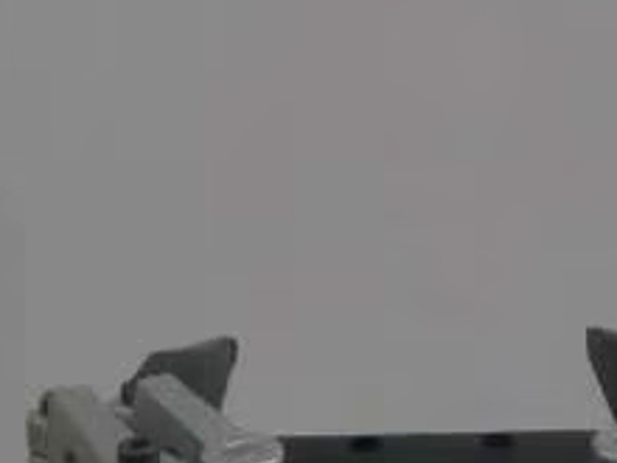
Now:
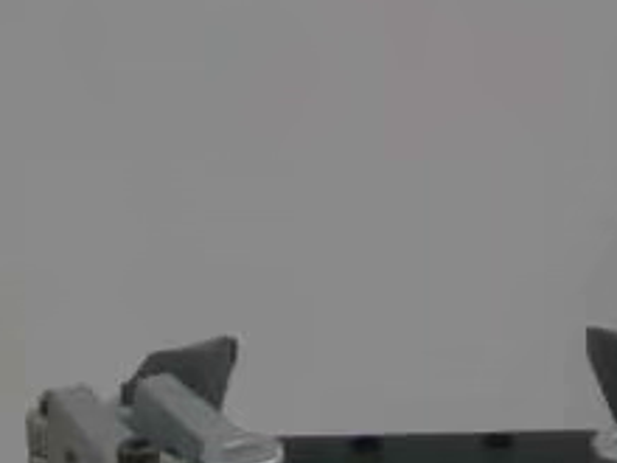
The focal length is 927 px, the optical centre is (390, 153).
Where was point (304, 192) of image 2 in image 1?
[465, 306]
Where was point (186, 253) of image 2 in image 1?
[354, 370]
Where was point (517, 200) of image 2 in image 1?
out of view
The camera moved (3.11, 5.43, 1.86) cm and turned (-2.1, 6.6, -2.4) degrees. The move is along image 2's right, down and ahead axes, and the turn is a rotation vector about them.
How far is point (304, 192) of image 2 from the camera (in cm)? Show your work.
Same point in image 1: (465, 306)
Lens distortion: small
Corrected for the turn = (465, 306) rotated by (2.1, -6.6, 2.4) degrees = (352, 272)
Parallax in y = 272 - 192 = 80 px
Pixels from centre = 272 - 153 = 119 px
Depth = (focal length · move down - pixels from centre · move ahead) / parallax = (927 · 5.43 - 119 · 1.86) / 80 = (5033.61 - 221.34) / 80 = 4812.27 / 80 = 60.2 cm
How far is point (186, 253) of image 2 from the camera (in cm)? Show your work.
Same point in image 1: (354, 370)
Lens distortion: small
Corrected for the turn = (354, 370) rotated by (2.1, -6.6, 2.4) degrees = (238, 333)
Parallax in y = 333 - 253 = 80 px
Pixels from centre = 333 - 153 = 180 px
Depth = (focal length · move down - pixels from centre · move ahead) / parallax = (927 · 5.43 - 180 · 1.86) / 80 = (5033.61 - 334.8) / 80 = 4698.81 / 80 = 58.7 cm
